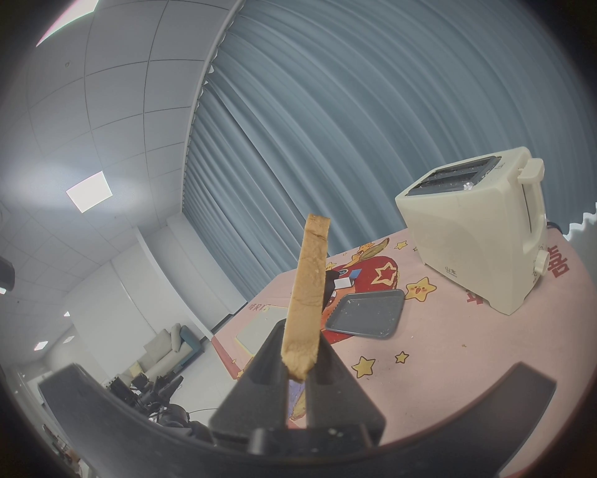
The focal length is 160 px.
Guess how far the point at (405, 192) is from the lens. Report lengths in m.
About 0.27 m.
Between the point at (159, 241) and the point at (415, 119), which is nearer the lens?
The point at (415, 119).
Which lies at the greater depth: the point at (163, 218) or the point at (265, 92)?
The point at (163, 218).
